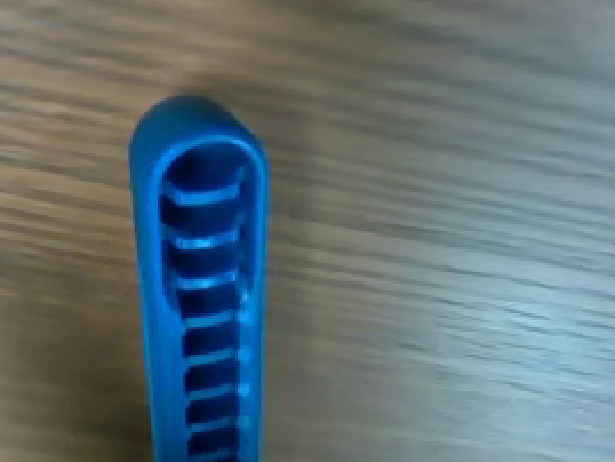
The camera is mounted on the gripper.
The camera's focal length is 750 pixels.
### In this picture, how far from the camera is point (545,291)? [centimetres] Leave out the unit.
9.3

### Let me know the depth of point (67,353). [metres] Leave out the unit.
0.088

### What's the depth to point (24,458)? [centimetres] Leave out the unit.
9.8

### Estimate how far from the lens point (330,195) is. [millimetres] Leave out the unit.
81

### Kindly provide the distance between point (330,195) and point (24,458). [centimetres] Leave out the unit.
5.8

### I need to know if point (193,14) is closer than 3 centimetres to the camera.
No.

